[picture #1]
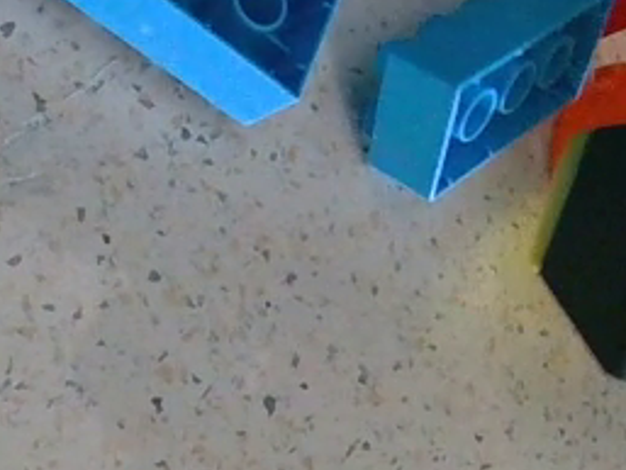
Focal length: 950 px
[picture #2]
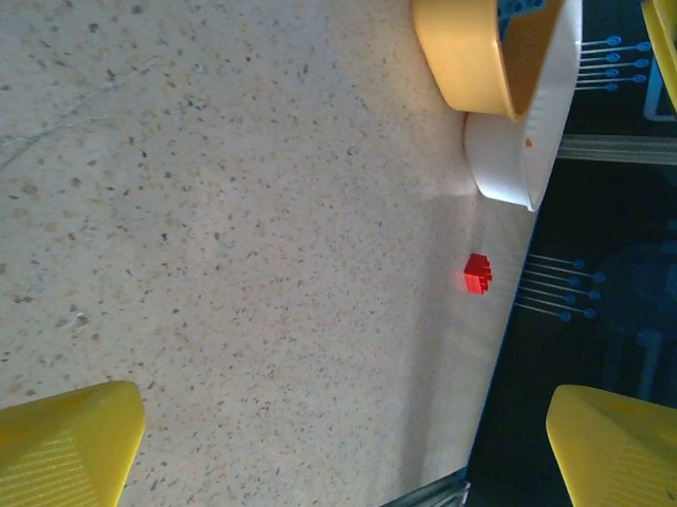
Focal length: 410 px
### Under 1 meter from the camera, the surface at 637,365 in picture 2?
yes

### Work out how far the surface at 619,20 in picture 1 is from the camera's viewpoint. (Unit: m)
0.281

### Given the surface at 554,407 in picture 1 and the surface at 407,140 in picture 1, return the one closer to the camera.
surface at 407,140 in picture 1

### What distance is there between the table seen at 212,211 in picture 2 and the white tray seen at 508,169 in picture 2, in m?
0.322

